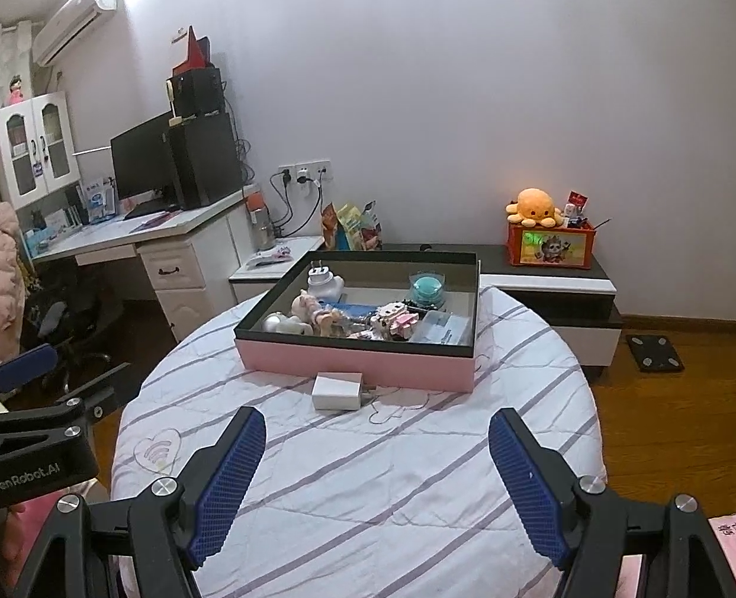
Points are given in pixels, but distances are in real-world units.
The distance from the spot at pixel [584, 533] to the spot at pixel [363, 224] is 1.32 meters.
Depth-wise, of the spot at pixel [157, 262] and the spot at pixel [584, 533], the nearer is the spot at pixel [584, 533].
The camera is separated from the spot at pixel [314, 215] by 1.60 meters.
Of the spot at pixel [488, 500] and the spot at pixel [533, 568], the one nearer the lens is the spot at pixel [533, 568].
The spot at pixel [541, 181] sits 1.30 meters from the camera.
